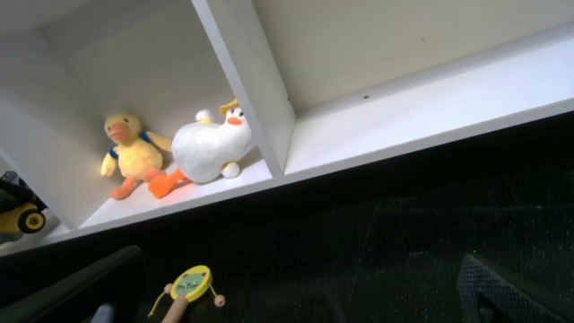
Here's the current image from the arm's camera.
<question>If this photo were flipped upside down, would the rattle appear above the yellow plush duck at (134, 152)?</question>
<answer>yes</answer>
<question>If someone viewed this photo upside down, would the yellow plush duck look lower than the rattle to them?</question>
<answer>yes</answer>
